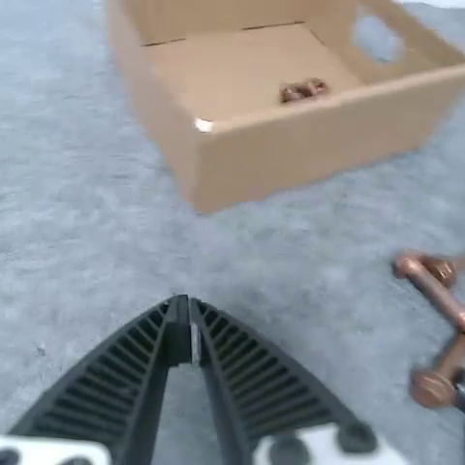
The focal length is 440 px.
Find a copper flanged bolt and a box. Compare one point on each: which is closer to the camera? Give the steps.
Copper flanged bolt: at (444, 268), depth ≈ 24.2 cm
Box: at (204, 65), depth ≈ 35.4 cm
Compare the depths: 24.2 < 35.4
Answer: copper flanged bolt
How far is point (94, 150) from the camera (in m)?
0.288
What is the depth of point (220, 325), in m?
0.117
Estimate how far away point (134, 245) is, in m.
0.247
